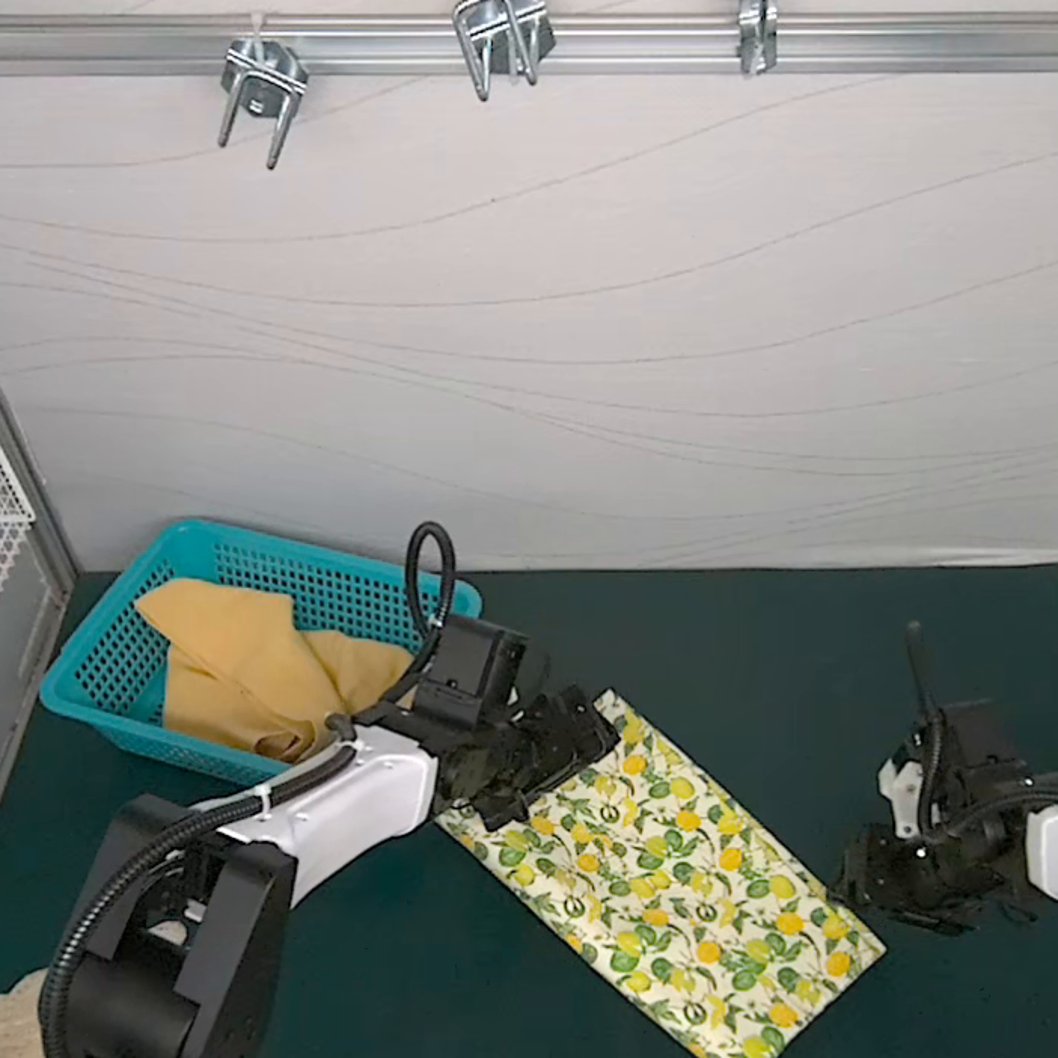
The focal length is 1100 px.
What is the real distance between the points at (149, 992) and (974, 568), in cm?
107.4
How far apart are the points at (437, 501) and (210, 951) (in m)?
0.73
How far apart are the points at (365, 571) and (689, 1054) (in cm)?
55.8
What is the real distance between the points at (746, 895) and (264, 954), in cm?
56.5
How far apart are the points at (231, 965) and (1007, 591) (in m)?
1.03
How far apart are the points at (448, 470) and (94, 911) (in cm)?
76.0
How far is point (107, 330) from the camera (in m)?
1.03
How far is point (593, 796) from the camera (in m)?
1.03
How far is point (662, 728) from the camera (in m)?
1.10
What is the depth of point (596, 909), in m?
0.94
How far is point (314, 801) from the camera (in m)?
0.59
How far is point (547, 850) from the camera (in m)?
0.98
